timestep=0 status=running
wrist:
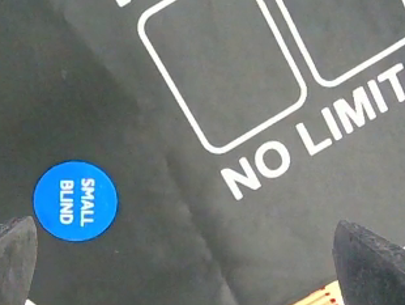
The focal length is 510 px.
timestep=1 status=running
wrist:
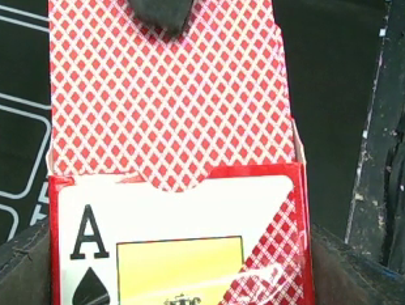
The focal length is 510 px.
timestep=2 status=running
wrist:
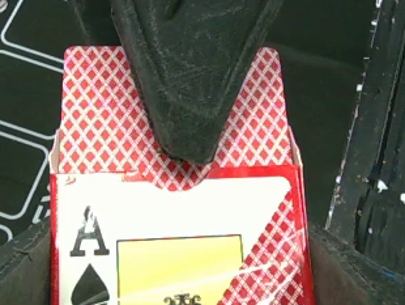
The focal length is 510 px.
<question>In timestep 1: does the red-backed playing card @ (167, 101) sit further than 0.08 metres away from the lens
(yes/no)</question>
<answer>Yes.</answer>
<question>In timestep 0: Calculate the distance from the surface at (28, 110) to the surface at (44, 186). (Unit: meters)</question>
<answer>Around 0.045 metres.</answer>
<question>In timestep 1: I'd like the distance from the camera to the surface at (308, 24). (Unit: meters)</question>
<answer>Around 0.477 metres.</answer>
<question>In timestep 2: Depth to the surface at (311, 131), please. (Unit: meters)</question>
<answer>Around 0.500 metres.</answer>
